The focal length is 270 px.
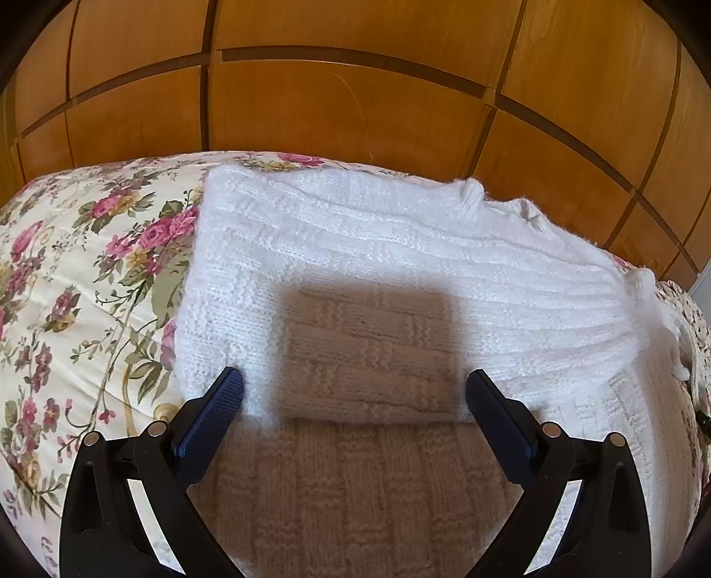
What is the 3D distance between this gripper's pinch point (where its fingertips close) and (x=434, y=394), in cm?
4.1

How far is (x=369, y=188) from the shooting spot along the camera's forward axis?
199mm

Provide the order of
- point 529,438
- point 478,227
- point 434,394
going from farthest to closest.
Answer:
point 478,227, point 434,394, point 529,438

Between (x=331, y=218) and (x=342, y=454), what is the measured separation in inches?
4.79

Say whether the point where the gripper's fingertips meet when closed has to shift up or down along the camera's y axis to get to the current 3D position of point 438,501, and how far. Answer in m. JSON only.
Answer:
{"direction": "down", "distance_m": 0.043}

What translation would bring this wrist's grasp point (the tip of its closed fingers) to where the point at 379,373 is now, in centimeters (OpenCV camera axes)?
(1.0, -0.4, -2.1)

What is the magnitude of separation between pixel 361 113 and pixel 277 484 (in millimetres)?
384

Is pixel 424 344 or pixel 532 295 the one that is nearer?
pixel 424 344

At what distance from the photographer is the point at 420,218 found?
19.1 centimetres

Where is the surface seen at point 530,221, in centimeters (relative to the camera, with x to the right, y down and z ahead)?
(18.0, -7.9, 23.4)

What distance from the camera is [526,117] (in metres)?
0.270

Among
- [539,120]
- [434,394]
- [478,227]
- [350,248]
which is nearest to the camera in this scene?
[434,394]

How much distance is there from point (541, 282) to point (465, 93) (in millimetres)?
275

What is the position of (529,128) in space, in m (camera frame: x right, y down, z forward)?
(0.252, -0.245, 0.281)

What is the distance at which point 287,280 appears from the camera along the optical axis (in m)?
0.124

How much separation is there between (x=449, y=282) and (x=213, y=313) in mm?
121

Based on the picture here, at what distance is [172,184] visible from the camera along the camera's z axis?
199 mm

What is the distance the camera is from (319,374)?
10.5cm

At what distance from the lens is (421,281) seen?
0.145m

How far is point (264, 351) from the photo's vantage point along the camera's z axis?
10.3cm

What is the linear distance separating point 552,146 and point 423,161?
216 mm

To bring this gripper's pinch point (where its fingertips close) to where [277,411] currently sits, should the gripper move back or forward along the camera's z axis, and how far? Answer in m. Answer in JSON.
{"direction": "back", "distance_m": 0.034}

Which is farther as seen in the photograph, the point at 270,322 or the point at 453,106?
the point at 453,106

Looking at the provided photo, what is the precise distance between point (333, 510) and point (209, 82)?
465 mm

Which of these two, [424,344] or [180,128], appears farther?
[180,128]

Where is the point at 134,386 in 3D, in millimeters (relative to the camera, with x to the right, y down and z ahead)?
(-108, 43, 96)

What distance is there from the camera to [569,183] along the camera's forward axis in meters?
0.328
